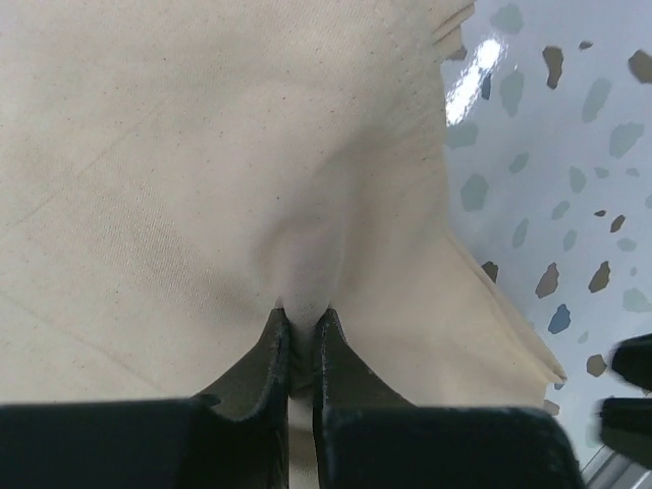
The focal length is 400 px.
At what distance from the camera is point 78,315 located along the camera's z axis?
0.549 ft

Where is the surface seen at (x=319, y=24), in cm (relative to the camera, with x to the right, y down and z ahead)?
(-0.5, -7.9, 14.0)

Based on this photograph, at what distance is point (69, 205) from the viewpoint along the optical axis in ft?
0.517

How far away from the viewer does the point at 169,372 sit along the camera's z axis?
173 mm

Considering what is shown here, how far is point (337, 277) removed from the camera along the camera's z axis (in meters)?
0.154

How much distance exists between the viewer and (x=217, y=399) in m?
0.070

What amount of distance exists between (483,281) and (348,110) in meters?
0.114

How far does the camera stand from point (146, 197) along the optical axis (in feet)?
0.513

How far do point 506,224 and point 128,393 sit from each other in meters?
0.202

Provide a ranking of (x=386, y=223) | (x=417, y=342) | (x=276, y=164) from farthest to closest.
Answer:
1. (x=417, y=342)
2. (x=386, y=223)
3. (x=276, y=164)

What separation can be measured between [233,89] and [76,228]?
0.279 feet

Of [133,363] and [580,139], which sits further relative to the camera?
[580,139]

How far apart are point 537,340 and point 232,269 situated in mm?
176

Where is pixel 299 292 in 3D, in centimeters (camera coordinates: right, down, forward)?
(-1.2, 1.6, 14.2)

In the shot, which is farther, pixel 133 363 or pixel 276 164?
pixel 133 363

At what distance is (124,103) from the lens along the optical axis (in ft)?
0.492

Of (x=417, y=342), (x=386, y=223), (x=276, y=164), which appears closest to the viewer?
(x=276, y=164)

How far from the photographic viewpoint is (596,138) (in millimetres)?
200

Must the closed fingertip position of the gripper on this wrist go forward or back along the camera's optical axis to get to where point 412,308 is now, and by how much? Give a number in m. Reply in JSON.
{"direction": "forward", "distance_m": 0.038}

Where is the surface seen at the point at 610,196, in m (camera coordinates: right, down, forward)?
(0.149, -0.028, 0.210)

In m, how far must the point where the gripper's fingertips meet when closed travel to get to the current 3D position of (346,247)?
0.030

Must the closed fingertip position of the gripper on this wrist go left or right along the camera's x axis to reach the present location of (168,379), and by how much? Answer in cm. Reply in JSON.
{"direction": "left", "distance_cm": 6.4}

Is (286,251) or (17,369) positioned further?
(17,369)

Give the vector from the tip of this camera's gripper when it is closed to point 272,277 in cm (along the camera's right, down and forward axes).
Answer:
(-1.5, -1.3, 0.3)

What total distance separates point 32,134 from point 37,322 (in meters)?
0.078

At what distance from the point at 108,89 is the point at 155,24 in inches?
1.18

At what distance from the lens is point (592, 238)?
0.216 m
